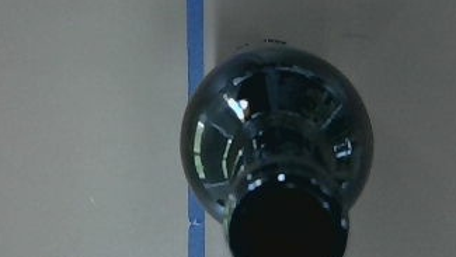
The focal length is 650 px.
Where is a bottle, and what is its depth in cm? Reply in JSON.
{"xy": [292, 172], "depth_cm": 14.6}
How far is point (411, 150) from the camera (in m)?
0.390
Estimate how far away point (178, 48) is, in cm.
39.3
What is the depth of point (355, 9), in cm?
38.7
